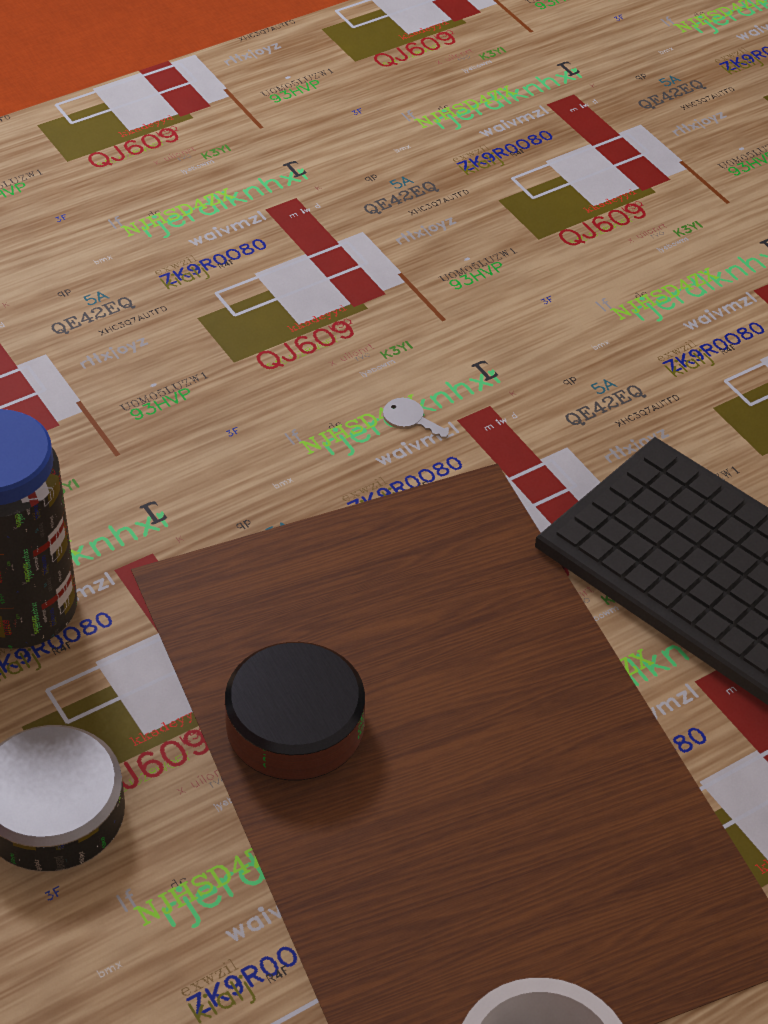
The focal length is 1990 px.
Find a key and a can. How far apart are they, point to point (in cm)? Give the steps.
Key: pixel (409, 416), depth: about 141.1 cm
Can: pixel (57, 798), depth: about 114.9 cm
Gap in the image plane: about 31.1 cm
Depth gap = 141.1 - 114.9 = 26.2 cm
Distance = sqrt(gap in the image plane^2 + depth gap^2) = sqrt(31.1^2 + 26.2^2) = 40.7 cm
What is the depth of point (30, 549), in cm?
119.7
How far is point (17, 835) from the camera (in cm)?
113.3
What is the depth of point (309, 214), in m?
1.562
